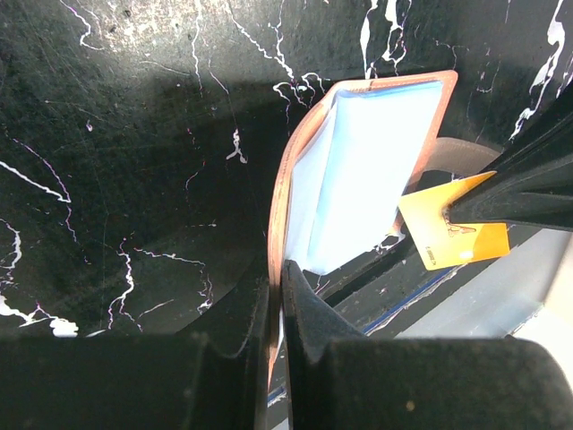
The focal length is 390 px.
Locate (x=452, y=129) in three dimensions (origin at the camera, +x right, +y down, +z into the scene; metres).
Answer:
(0.099, -0.051, 0.232)

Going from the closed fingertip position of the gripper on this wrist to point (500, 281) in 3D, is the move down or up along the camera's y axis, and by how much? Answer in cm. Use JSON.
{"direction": "down", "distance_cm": 6.6}

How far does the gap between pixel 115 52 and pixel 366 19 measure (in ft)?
0.315

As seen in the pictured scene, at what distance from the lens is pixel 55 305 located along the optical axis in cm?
14.7

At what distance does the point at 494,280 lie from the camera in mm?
475

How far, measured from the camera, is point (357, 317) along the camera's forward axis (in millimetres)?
317

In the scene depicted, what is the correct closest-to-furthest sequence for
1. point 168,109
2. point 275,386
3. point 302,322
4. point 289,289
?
1. point 302,322
2. point 289,289
3. point 168,109
4. point 275,386

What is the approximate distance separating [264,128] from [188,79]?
38 mm

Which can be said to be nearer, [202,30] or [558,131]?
[202,30]

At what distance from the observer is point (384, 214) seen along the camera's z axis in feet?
0.692

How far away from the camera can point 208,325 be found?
0.267 feet

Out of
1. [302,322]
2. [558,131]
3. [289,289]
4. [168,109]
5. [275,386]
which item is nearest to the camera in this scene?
[302,322]

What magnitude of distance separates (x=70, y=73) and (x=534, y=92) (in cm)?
28.0

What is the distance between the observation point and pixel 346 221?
19.5 centimetres

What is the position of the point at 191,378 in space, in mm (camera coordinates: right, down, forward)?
(-9, 15, 35)

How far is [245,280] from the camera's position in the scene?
0.370ft

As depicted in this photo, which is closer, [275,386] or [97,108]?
[97,108]

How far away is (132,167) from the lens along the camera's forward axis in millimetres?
133

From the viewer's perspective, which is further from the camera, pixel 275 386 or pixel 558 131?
pixel 275 386

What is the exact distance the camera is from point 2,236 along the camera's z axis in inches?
4.77

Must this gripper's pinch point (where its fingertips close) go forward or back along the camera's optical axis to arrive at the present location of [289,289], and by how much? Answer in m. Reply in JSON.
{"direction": "back", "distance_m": 0.042}

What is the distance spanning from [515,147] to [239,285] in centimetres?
16.7

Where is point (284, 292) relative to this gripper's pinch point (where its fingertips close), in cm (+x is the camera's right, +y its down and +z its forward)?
(0.4, 0.2, -4.2)

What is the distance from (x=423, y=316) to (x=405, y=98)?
0.293 metres

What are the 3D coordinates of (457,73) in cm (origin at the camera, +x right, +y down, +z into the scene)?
(9.0, -7.4, 20.5)

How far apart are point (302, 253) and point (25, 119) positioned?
0.122 meters

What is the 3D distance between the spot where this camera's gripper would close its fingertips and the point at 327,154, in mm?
54
